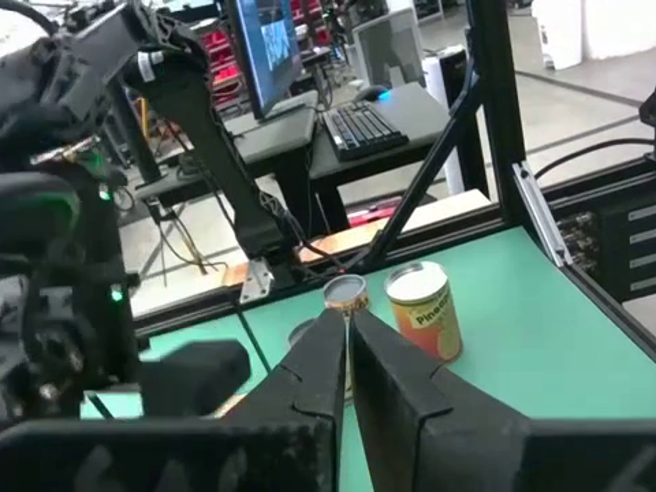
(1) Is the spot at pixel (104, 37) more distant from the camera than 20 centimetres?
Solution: yes
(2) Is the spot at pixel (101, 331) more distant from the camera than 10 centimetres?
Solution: yes
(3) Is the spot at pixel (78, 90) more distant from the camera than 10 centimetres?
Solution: yes
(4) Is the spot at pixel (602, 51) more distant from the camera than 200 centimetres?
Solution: yes
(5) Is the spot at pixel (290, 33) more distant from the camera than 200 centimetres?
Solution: no
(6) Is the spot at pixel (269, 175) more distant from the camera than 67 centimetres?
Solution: yes
